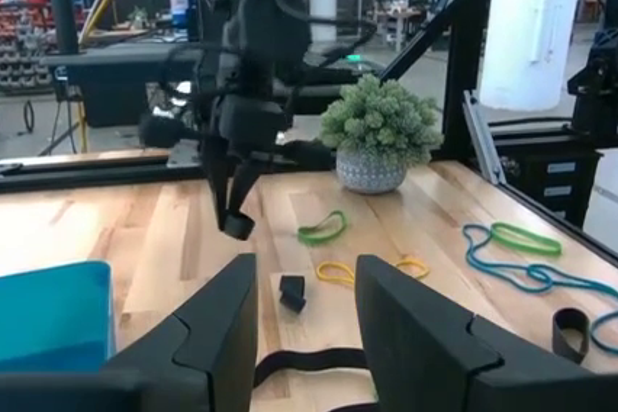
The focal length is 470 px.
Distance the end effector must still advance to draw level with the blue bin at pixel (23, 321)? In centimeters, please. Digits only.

20.0

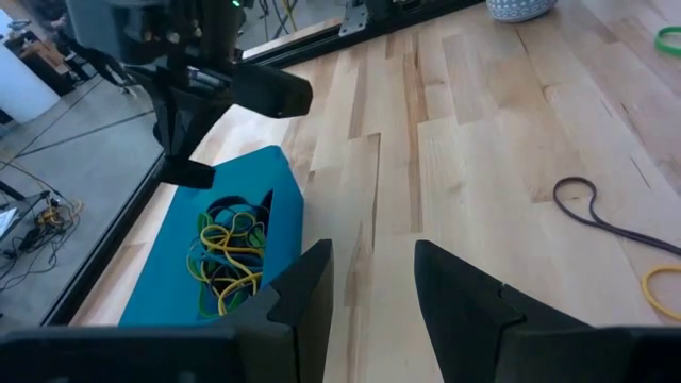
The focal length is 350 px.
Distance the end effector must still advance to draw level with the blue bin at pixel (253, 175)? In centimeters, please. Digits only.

25.6

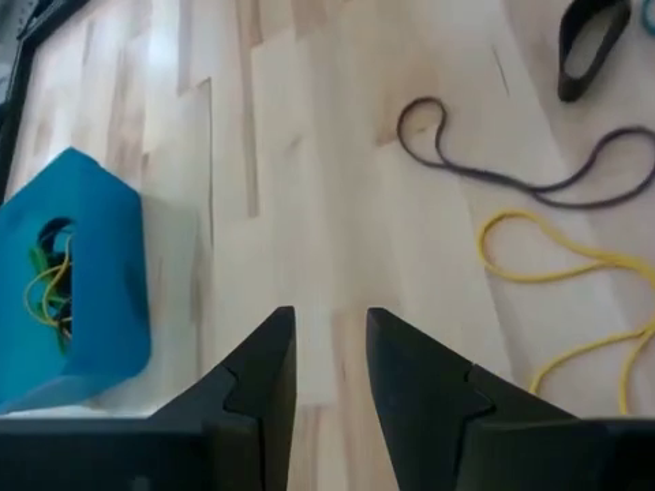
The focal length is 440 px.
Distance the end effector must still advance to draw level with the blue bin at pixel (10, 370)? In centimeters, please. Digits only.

19.4

